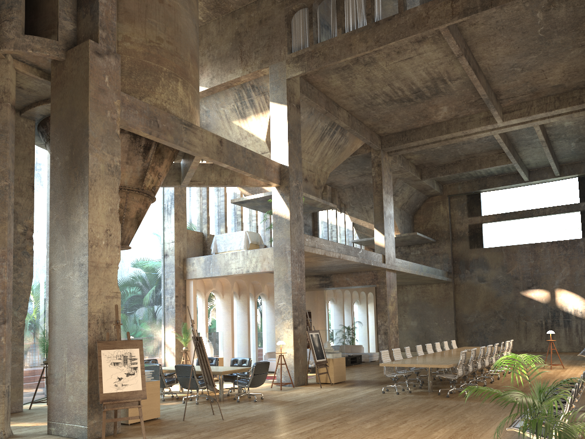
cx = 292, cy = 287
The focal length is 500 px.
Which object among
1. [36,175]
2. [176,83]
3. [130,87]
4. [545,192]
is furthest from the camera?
[545,192]

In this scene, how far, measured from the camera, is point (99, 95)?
27.4 feet

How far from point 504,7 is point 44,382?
130 feet

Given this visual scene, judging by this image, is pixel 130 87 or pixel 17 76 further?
pixel 130 87

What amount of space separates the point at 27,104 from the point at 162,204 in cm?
4314

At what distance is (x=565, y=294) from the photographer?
25.2m

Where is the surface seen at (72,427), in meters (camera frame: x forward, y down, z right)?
(8.00, 2.24, -3.51)

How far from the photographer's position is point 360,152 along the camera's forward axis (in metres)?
21.2

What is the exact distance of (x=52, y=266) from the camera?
8504 millimetres

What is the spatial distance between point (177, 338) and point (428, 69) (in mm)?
11541

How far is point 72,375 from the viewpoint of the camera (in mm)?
8055

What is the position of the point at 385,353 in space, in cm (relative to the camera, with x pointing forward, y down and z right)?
(1242, 163, 231)

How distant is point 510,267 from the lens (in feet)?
87.4

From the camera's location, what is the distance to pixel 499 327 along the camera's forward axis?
26789 mm

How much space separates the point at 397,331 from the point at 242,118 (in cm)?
1056

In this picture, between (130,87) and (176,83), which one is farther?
(176,83)

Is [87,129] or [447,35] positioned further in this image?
[447,35]

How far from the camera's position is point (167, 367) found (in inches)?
504

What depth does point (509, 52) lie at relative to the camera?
14.4m

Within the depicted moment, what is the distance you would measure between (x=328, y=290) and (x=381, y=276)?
16.5ft

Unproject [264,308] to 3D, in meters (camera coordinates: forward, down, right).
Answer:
(62.01, 2.59, -3.42)

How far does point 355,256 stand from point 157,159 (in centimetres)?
820

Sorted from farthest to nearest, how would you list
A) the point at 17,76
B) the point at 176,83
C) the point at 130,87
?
1. the point at 176,83
2. the point at 130,87
3. the point at 17,76
